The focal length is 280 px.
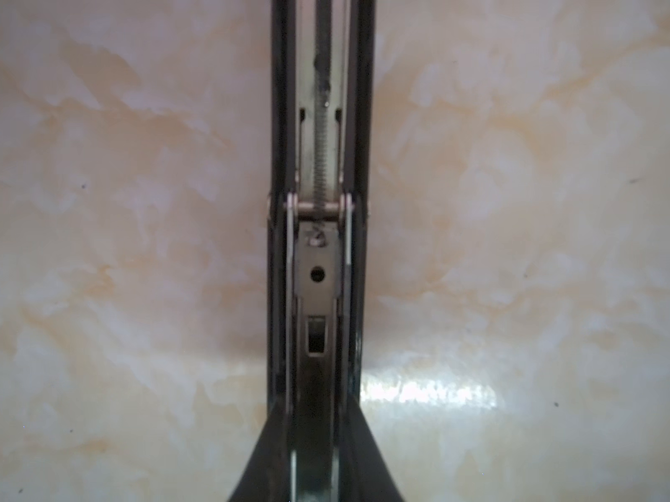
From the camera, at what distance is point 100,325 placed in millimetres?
108

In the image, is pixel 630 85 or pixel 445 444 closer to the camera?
pixel 630 85

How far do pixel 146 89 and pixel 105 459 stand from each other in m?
0.148

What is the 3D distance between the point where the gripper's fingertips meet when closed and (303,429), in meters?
0.016

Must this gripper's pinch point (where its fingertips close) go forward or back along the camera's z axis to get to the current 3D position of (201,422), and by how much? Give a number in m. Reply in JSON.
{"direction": "forward", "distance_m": 0.021}

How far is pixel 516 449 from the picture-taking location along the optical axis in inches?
4.55

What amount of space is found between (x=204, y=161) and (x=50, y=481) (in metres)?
0.160

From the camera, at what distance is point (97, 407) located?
0.115m

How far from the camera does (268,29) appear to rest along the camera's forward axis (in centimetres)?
8.8

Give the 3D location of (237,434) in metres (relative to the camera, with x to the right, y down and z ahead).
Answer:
(-0.042, 0.072, 0.116)

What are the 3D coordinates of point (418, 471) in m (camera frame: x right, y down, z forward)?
(0.034, 0.085, 0.118)

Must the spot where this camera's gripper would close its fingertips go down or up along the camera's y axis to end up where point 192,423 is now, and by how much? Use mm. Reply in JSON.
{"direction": "down", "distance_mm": 18}

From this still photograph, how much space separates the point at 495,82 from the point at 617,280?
2.96 inches

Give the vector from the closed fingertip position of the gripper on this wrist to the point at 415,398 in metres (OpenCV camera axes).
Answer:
(0.039, 0.003, 0.018)

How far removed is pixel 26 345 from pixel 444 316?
172 mm

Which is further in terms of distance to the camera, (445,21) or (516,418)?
(516,418)

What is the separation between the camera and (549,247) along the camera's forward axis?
0.332 ft

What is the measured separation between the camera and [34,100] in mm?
92

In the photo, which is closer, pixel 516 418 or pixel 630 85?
pixel 630 85

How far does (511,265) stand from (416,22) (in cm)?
8.0

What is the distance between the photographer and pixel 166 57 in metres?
0.090

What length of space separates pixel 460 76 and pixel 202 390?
14.3cm

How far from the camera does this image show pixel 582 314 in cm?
10.5

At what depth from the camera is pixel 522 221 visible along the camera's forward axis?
10.0cm

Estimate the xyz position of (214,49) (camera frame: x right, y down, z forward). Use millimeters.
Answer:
(-40, -62, 89)
